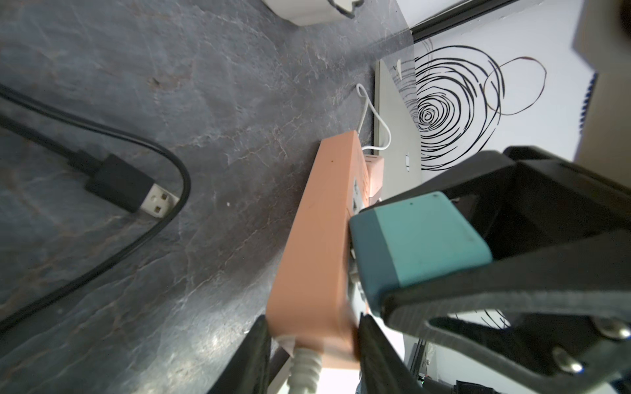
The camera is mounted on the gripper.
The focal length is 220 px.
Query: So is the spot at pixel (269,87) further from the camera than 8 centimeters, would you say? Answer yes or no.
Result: yes
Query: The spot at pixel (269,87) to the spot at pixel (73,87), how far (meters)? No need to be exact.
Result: 0.10 meters
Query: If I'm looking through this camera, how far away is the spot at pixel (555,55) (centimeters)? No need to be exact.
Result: 50 centimeters
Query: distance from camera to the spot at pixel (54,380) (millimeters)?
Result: 70 millimeters
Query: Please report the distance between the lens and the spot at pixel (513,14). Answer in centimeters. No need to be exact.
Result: 53 centimeters
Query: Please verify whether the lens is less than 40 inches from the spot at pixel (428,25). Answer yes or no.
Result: yes
